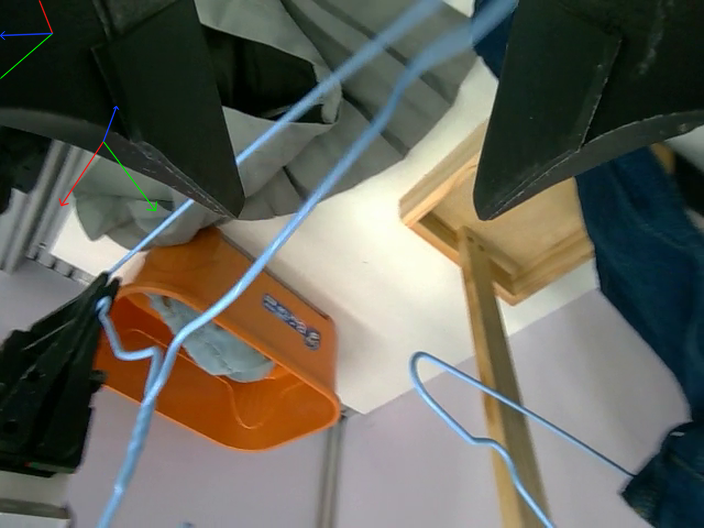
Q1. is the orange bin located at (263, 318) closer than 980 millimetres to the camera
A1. yep

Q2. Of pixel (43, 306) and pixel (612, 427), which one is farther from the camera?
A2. Pixel (43, 306) is further away.

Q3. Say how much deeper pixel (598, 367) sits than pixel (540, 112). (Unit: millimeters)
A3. Around 502 millimetres, I think.

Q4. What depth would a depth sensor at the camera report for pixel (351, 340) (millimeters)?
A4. It's roughly 805 millimetres from the lens.

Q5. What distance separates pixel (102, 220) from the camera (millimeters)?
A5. Roughly 617 millimetres.

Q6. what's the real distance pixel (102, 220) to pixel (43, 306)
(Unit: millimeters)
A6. It comes to 275 millimetres.

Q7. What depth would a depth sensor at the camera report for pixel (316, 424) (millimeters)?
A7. About 711 millimetres.

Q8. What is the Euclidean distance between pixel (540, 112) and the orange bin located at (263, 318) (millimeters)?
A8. About 553 millimetres apart.

